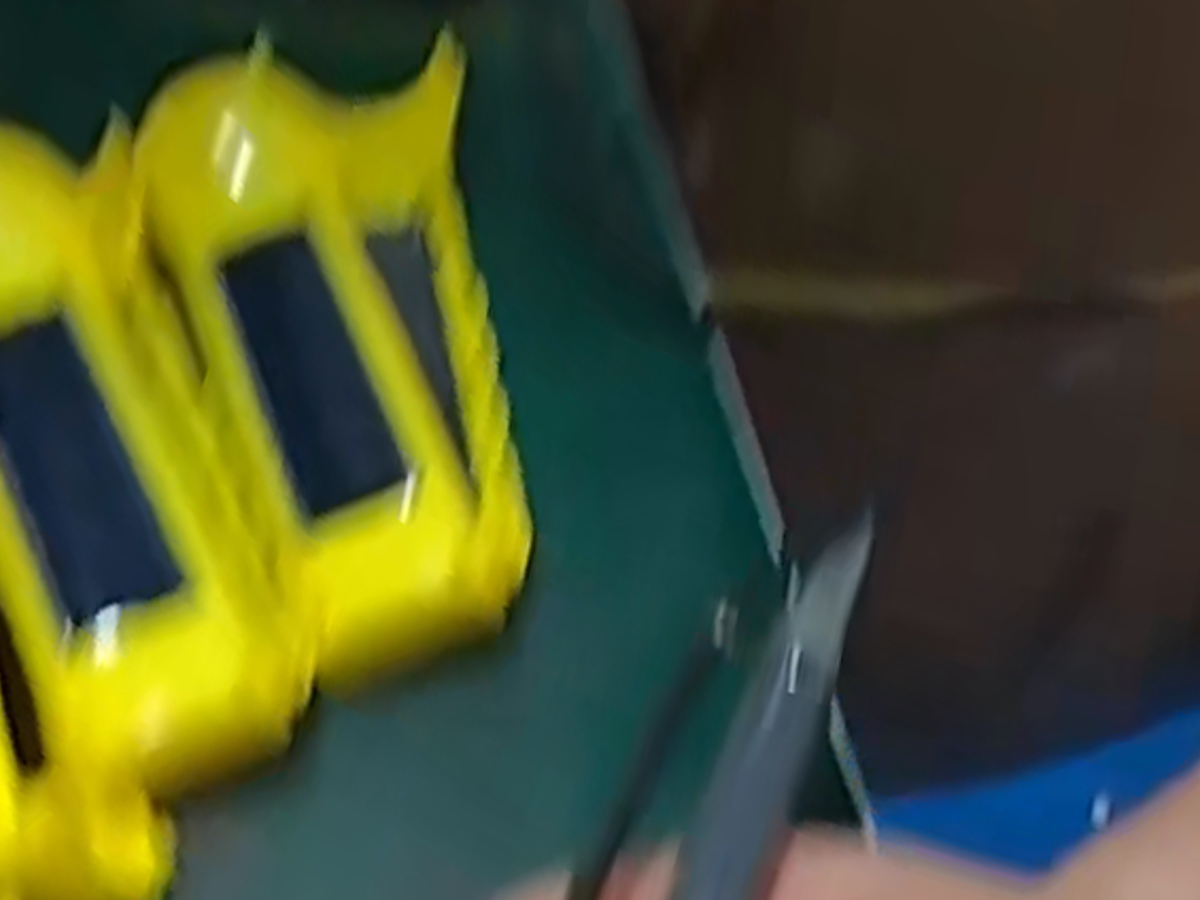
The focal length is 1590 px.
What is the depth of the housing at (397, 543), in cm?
37.9
